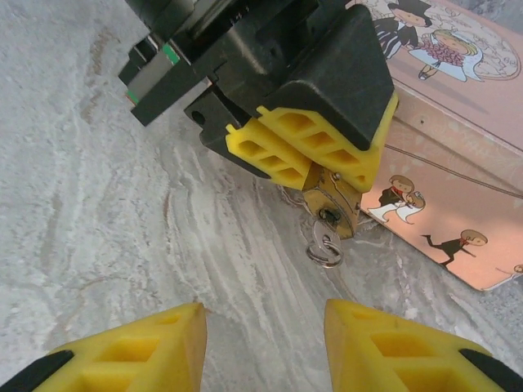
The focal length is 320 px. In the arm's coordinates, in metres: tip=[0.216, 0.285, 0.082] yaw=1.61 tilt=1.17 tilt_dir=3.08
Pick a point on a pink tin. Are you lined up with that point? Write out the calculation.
Pink tin: at (458, 188)
Where the gripper would land if it went straight down: (234, 366)
Offset right in the picture ≈ 0.108 m
Offset up in the picture ≈ 0.079 m
Picture right, in the arm's axes = (cos(yaw), sin(yaw)) = (cos(1.61), sin(1.61)) = (-0.039, 0.999)
Picture up, in the arm's axes = (-sin(yaw), cos(yaw)) = (-0.999, -0.039)
Move = offset right · picture right + offset up · picture up = 0.108 · (-0.039, 0.999) + 0.079 · (-0.999, -0.039) = (-0.083, 0.105) m
New position = tip + move = (0.216, 0.285) + (-0.083, 0.105) = (0.133, 0.390) m
Distance to move = √((-0.083)² + 0.105²) = 0.134 m
Lined up (within 0.02 m)? 0.134 ≥ 0.02, so no
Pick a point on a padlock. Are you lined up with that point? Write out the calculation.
Padlock: at (334, 208)
Where the gripper would land if it went straight down: (234, 366)
Offset right in the picture ≈ 0.029 m
Offset up in the picture ≈ 0.047 m
Picture right, in the arm's axes = (cos(yaw), sin(yaw)) = (cos(1.61), sin(1.61)) = (-0.039, 0.999)
Picture up, in the arm's axes = (-sin(yaw), cos(yaw)) = (-0.999, -0.039)
Move = offset right · picture right + offset up · picture up = 0.029 · (-0.039, 0.999) + 0.047 · (-0.999, -0.039) = (-0.048, 0.027) m
New position = tip + move = (0.216, 0.285) + (-0.048, 0.027) = (0.168, 0.312) m
Distance to move = √((-0.048)² + 0.027²) = 0.055 m
Lined up (within 0.02 m)? 0.055 ≥ 0.02, so no
